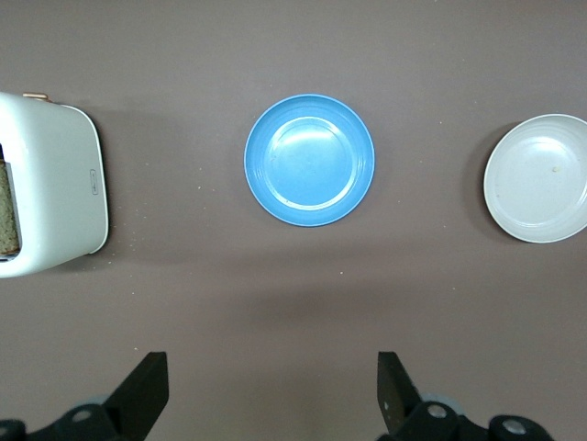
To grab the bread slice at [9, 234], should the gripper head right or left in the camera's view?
Left.

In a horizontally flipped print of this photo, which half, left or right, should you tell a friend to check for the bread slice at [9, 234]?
Right.

